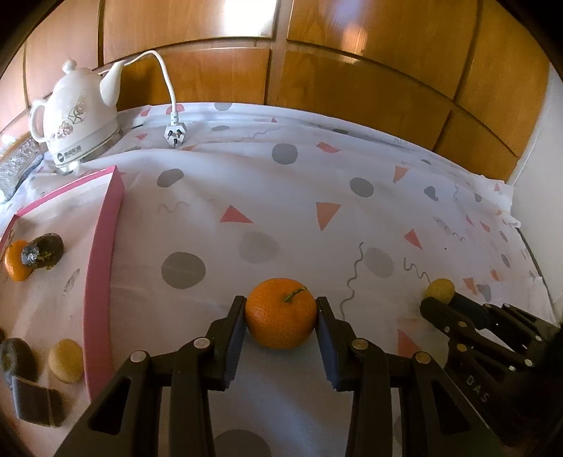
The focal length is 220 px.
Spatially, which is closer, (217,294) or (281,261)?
(217,294)

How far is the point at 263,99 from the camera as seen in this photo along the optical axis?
0.325 metres

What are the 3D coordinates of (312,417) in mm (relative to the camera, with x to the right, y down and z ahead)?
(18, 92, 87)

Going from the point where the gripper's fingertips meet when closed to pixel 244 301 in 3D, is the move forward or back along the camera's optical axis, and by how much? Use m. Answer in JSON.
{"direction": "back", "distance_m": 0.023}

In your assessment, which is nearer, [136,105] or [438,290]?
[438,290]

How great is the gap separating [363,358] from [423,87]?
0.471 meters

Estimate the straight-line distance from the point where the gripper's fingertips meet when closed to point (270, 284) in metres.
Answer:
0.029

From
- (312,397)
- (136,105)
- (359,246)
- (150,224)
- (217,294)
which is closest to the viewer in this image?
(312,397)

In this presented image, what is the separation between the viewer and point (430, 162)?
344mm

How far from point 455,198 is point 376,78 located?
253mm

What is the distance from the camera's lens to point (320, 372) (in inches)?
4.15

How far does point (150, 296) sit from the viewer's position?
0.116 meters

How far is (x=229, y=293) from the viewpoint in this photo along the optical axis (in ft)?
0.424

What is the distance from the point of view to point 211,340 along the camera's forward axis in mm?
76

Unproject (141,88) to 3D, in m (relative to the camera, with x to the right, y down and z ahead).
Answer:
(-0.270, -0.306, 0.274)

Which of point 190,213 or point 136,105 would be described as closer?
point 190,213

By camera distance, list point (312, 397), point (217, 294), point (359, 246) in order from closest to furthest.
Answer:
point (312, 397), point (217, 294), point (359, 246)

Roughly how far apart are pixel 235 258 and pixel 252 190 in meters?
0.079

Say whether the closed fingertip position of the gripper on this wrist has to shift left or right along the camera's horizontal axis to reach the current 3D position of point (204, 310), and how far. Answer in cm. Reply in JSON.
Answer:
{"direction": "left", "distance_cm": 4.4}

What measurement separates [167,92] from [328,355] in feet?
1.508

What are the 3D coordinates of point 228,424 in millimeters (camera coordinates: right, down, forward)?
(-26, 91, 79)

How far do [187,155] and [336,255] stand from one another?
0.187m

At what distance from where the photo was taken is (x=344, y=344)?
7.6cm

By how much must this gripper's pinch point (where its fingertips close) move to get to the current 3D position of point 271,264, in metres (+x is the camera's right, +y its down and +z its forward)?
(-0.006, -0.021, 0.020)

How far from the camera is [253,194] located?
0.195m

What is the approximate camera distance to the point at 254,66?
27.5cm

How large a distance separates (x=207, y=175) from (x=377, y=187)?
0.646 ft
